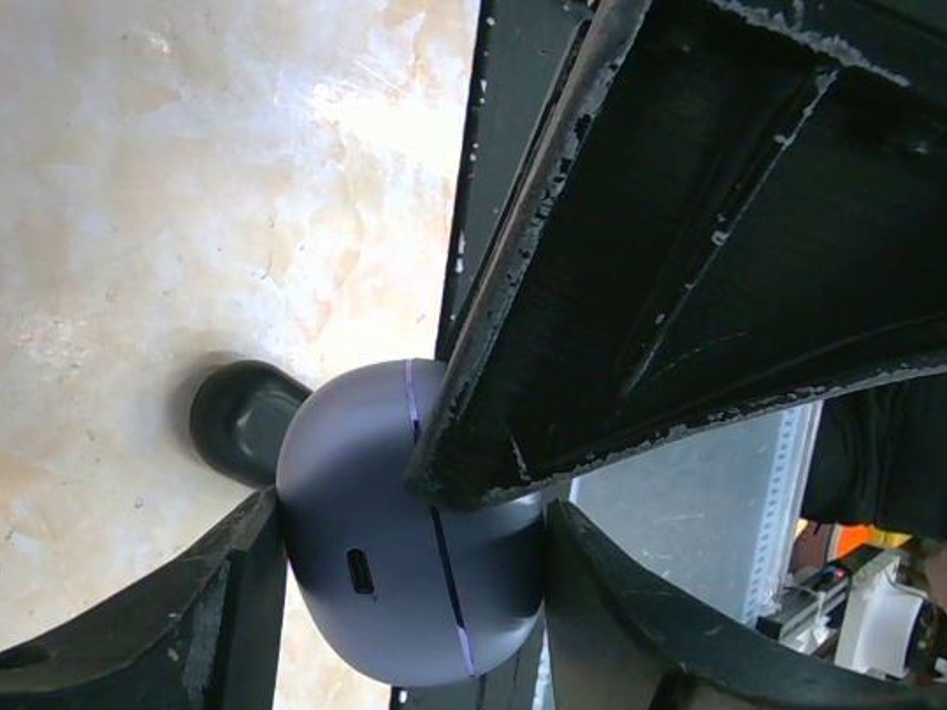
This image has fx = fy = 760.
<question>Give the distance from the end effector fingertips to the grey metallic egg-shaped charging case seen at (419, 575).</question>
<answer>~2.1 centimeters.</answer>
